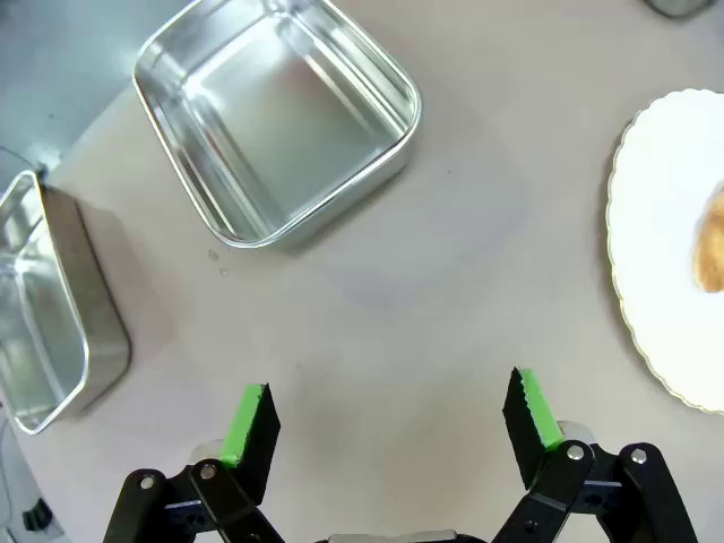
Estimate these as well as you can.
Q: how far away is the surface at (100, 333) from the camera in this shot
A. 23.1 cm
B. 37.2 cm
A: A
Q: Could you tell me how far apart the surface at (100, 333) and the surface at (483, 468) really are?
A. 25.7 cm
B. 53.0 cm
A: A
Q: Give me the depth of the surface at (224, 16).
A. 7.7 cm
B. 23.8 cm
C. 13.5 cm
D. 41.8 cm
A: B
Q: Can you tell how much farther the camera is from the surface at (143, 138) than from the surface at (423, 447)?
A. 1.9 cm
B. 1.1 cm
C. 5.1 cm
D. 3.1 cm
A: C
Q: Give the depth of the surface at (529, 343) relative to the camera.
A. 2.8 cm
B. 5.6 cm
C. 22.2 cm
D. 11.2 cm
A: C
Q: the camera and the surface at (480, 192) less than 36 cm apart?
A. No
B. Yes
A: B
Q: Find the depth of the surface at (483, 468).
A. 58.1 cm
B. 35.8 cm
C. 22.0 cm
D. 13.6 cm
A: C
